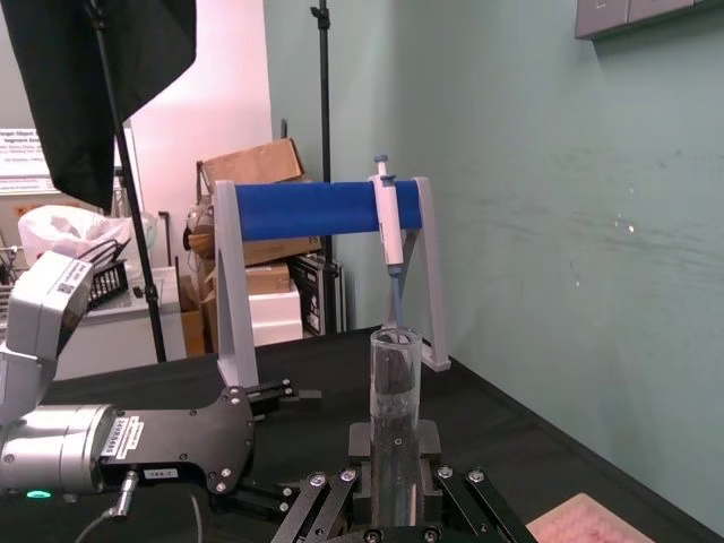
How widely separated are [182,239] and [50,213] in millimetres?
1009

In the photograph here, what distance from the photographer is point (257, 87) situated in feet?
8.038

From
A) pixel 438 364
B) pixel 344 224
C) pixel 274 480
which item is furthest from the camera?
pixel 438 364

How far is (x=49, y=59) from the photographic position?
2.902 ft

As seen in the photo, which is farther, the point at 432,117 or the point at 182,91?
the point at 182,91

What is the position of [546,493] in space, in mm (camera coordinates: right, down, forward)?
(169, 201, 413)

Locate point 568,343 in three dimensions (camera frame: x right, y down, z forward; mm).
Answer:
(380, 122, 835)

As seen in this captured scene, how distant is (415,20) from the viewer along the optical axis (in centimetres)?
113.4

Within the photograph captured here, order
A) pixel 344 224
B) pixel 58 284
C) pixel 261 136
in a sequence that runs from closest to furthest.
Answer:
1. pixel 58 284
2. pixel 344 224
3. pixel 261 136

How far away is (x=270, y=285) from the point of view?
1.735 meters

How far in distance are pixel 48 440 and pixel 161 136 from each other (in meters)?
2.385

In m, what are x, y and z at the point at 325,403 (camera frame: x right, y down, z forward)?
(-0.053, 0.160, 0.571)

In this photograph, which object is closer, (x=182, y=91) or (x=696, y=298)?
(x=696, y=298)

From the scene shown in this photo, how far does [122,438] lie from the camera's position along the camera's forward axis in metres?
0.299

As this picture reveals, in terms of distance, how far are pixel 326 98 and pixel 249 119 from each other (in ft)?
5.222

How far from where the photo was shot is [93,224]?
4.130ft

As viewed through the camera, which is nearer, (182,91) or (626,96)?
(626,96)

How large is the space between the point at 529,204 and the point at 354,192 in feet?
1.440

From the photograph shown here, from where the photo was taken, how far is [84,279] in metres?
0.232

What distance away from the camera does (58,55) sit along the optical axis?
899 millimetres

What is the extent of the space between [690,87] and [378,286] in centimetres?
106.3

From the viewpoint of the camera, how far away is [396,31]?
4.012 ft

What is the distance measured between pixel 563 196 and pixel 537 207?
0.208 ft
